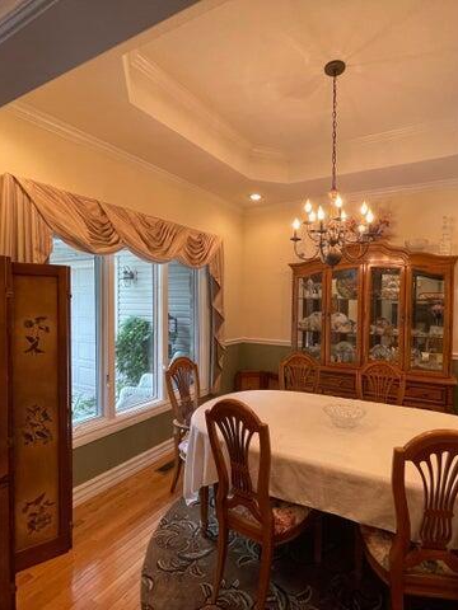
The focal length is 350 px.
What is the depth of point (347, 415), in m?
2.053
